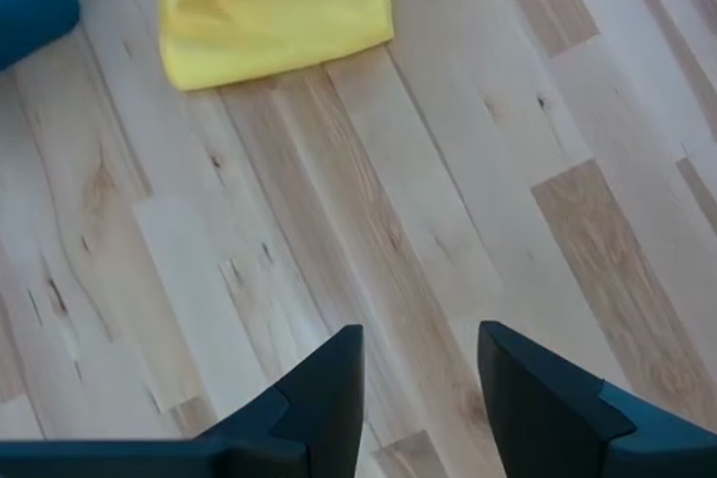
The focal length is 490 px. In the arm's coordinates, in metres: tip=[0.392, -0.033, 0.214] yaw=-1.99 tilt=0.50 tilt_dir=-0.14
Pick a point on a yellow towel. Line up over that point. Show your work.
Yellow towel: pixel (271, 30)
Where the gripper would land: (440, 332)
Error right in the picture ≈ -0.110 m
Error up in the picture ≈ 0.205 m
Picture right, in the arm's axes = (cos(yaw), sin(yaw)) = (cos(-1.99), sin(-1.99)) = (-0.407, -0.913)
Picture up, in the arm's axes = (-sin(yaw), cos(yaw)) = (0.913, -0.407)
Move = error right × picture right + error up × picture up = -0.110 × (-0.407, -0.913) + 0.205 × (0.913, -0.407) = (0.232, 0.017) m
Target = tip + move = (0.392, -0.033) + (0.232, 0.017) = (0.624, -0.016) m
Length of the move = √(0.232² + 0.017²) = 0.233 m
Already lined up (within 0.02 m)? 0.233 ≥ 0.02, so no
